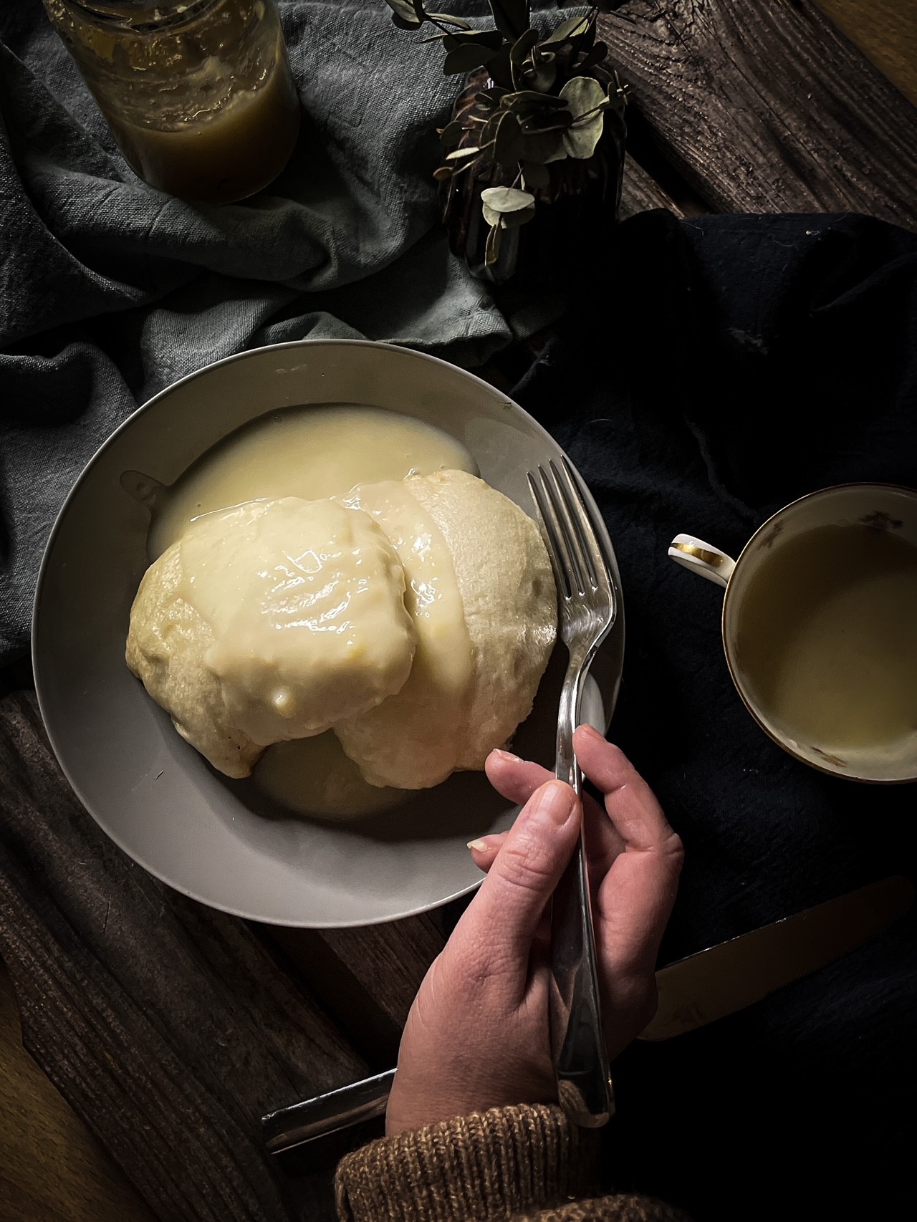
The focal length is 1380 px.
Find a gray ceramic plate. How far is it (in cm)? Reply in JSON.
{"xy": [145, 742], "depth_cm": 47.8}
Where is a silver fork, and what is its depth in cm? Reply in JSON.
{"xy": [572, 889], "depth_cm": 42.1}
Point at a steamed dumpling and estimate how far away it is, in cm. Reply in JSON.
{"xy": [458, 627], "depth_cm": 44.9}
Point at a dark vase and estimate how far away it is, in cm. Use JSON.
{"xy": [554, 215], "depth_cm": 47.3}
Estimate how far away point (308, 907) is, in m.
0.461
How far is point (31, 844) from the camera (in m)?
0.496
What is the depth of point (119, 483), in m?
0.477
